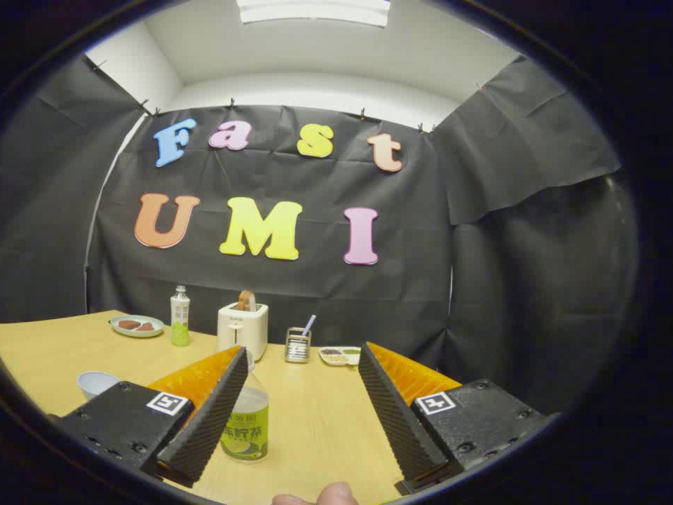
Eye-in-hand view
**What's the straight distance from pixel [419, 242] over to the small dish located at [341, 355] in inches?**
26.4

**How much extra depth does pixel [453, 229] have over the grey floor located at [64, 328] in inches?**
grey floor not visible

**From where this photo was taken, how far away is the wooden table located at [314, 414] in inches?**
12.1

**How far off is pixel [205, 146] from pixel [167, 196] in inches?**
14.3

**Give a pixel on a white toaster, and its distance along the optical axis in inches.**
[242, 328], 20.7 inches

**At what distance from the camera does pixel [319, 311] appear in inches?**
35.7

